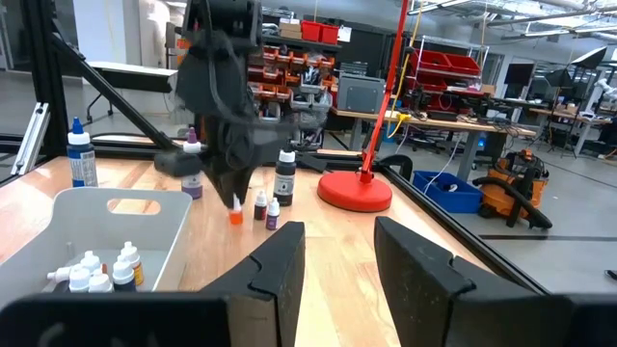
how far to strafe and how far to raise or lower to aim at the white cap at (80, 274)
Left 218 mm / down 124 mm
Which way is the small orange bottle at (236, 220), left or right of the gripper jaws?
Left
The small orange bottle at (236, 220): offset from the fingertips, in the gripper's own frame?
Left 118 mm / down 163 mm / forward 308 mm
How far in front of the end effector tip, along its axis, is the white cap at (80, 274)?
133 mm
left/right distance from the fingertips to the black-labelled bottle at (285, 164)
Left 52 mm
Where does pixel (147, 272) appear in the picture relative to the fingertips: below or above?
Below
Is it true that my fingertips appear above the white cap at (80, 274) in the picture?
Yes
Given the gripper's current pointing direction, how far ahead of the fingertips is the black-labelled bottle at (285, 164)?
400 mm
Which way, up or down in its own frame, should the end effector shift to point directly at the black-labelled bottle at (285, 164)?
Down
